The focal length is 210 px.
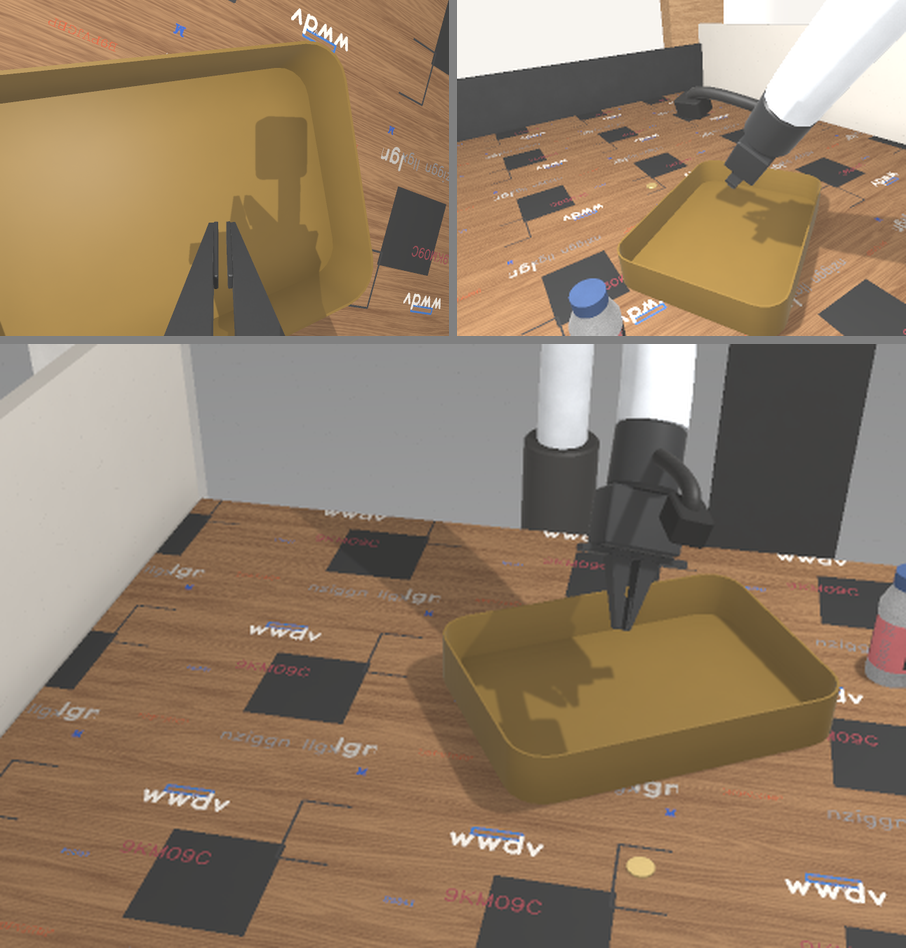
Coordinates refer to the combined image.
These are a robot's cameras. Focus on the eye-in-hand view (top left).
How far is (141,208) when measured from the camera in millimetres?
169

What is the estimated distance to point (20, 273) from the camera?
149mm

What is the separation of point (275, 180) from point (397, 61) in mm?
197

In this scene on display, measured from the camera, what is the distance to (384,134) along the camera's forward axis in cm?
23.7

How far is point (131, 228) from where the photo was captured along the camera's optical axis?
0.17 metres

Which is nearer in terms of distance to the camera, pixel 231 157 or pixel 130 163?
pixel 130 163

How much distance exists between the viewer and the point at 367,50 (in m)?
0.23

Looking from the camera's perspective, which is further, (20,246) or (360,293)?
(360,293)

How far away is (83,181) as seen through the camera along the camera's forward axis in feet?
0.52

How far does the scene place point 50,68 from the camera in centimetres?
11.3

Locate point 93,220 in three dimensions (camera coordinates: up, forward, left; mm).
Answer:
(-39, 160, 98)

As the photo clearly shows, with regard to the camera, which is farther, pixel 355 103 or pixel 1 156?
pixel 355 103

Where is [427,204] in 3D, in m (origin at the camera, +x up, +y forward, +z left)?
(-0.044, 0.261, -0.247)

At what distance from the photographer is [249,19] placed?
0.619 ft

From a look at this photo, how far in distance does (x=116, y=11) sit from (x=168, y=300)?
9.06 inches

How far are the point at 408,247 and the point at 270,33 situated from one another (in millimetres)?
287

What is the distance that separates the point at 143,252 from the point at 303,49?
0.20m
